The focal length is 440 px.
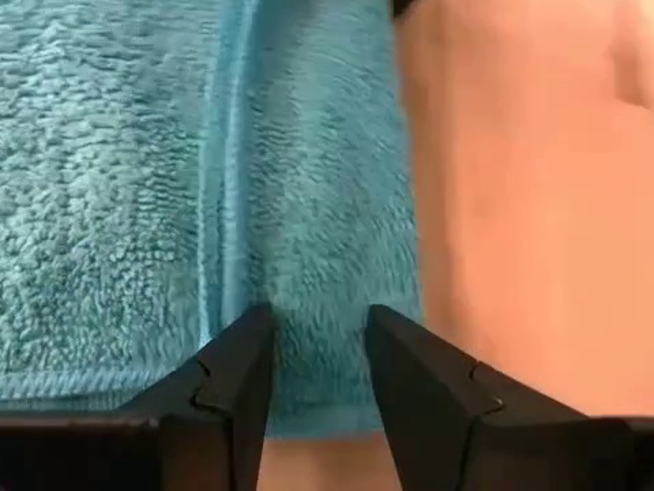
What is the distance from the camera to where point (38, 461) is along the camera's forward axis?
3.3 cm

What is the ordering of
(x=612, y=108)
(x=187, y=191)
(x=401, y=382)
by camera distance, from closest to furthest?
(x=401, y=382)
(x=187, y=191)
(x=612, y=108)

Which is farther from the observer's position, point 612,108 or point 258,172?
point 612,108

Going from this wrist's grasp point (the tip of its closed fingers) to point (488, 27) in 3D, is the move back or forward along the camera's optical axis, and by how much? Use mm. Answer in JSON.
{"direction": "forward", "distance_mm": 37}

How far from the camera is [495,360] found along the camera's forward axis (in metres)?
0.119

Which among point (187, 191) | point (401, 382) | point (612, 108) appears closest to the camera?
point (401, 382)

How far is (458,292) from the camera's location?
0.120 m

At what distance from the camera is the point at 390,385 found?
90mm

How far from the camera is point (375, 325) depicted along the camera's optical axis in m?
0.100

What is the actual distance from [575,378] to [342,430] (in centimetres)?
6.7

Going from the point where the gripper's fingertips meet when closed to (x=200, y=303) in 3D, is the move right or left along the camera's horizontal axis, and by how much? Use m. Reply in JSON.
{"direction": "left", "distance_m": 0.030}

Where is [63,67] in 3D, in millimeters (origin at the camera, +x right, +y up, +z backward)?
(-68, 46, -107)

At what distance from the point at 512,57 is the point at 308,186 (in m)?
0.085

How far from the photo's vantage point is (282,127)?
11.7cm

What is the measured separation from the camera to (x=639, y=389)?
12.9 cm

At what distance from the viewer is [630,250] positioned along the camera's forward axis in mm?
141

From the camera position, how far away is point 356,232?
11.3 cm

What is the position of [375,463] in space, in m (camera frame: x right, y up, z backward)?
(0.011, -0.052, -0.106)

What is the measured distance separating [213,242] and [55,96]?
5.5cm

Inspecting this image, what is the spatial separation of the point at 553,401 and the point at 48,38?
5.35 inches

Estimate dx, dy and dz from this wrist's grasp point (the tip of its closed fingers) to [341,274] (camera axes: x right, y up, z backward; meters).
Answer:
(0.003, 0.013, -0.001)

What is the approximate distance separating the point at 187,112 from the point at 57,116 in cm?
3.2

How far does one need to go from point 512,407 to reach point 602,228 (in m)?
0.100

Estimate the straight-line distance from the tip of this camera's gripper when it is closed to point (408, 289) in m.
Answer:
0.022

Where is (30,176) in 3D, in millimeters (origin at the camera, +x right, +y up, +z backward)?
(-72, 17, -100)

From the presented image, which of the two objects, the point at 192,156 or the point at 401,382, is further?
the point at 192,156

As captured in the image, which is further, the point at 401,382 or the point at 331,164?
the point at 331,164
